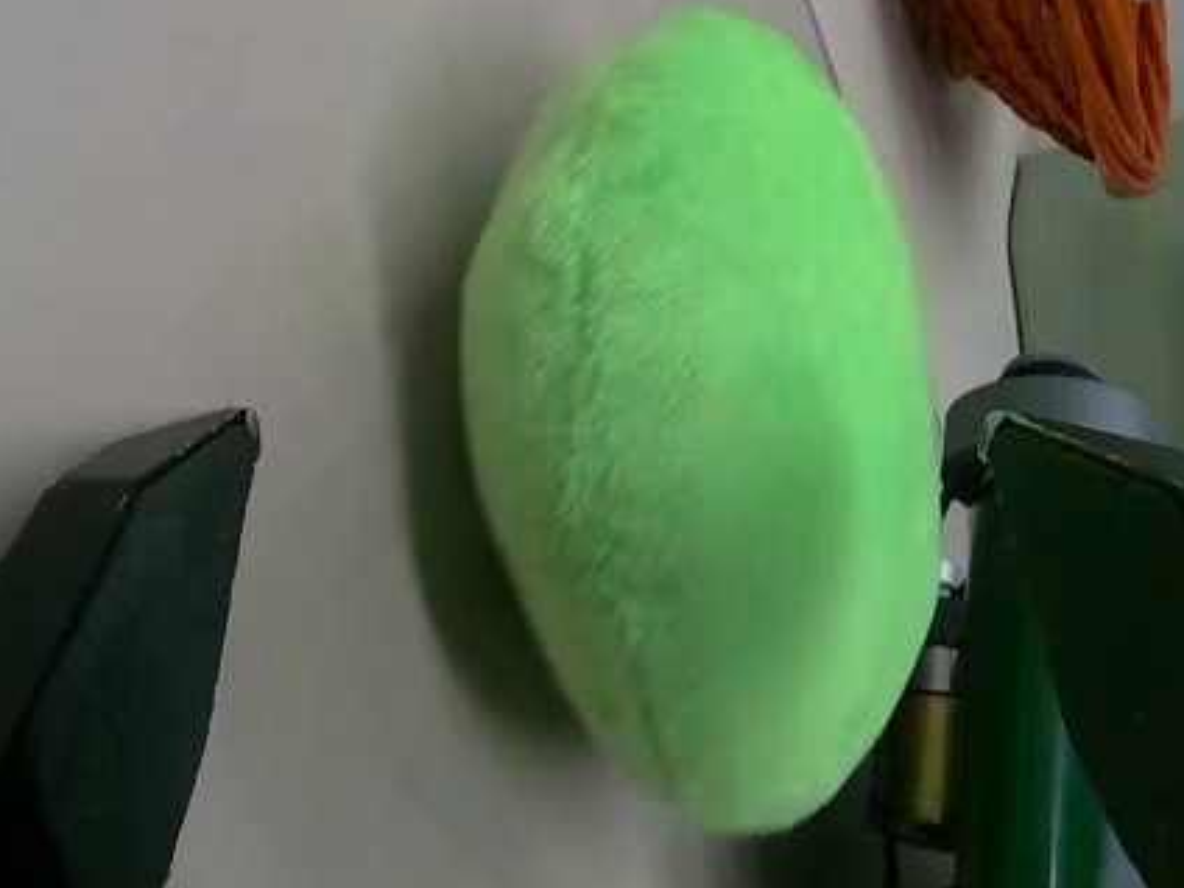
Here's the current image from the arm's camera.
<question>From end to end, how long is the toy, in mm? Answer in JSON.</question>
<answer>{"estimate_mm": 91}</answer>
